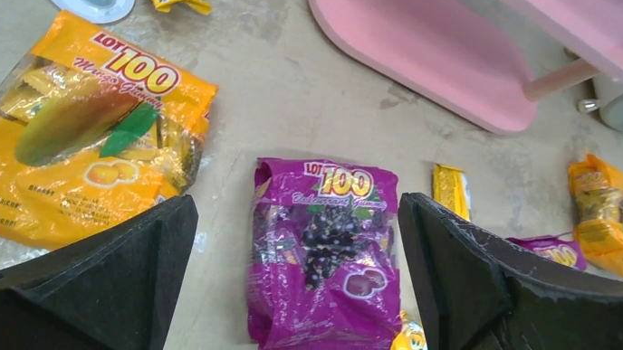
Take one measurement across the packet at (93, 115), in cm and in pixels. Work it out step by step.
True size ≈ 15.7 cm
Opposite edges: (28, 244), (130, 44)
Size in pixels = √((130 - 28)² + (244 - 44)²) = 225 px
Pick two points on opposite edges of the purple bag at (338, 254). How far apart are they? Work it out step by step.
True size ≈ 12.4 cm
Opposite edges: (253, 254), (393, 254)
Size in pixels = 393 - 253 = 140 px
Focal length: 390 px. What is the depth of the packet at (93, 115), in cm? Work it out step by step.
Distance from the camera = focal length · true size / size in pixels = 390 · 15.7 / 225 = 27.2 cm
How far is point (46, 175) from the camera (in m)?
0.262
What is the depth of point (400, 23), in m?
0.506
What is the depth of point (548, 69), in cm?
69.2
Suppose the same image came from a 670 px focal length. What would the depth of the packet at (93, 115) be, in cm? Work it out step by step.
Distance from the camera = focal length · true size / size in pixels = 670 · 15.7 / 225 = 46.8 cm
